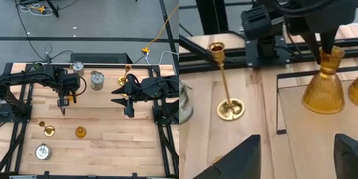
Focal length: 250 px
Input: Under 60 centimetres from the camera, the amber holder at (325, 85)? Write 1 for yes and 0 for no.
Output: 1
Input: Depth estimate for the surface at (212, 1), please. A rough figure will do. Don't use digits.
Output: One hundred nine centimetres.
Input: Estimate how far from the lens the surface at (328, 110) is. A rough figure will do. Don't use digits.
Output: Forty-one centimetres.
